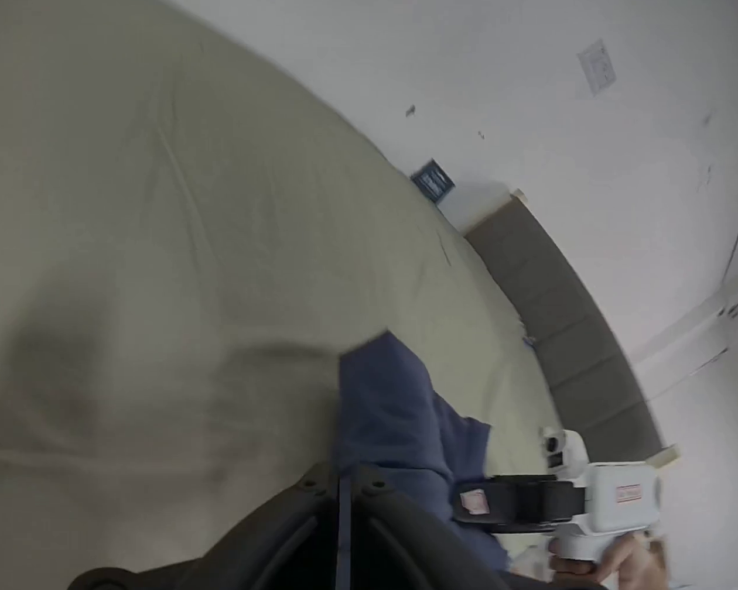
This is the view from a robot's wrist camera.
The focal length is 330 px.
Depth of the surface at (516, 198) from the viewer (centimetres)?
133.2
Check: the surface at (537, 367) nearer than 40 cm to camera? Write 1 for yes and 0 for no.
0
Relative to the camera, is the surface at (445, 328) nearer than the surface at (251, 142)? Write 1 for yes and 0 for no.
0
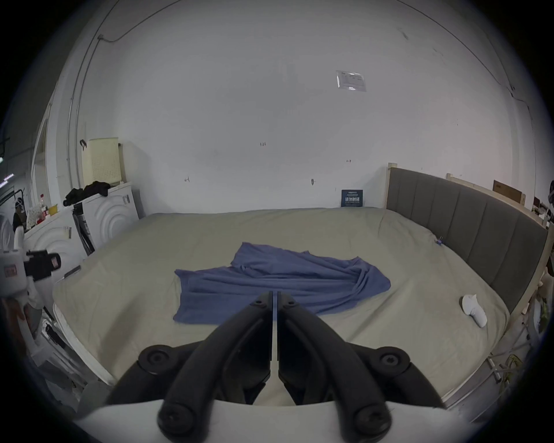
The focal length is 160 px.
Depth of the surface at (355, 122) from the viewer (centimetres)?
94.9
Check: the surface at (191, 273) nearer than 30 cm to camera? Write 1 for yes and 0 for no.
0
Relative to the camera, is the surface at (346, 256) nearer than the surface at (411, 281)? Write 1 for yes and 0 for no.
0
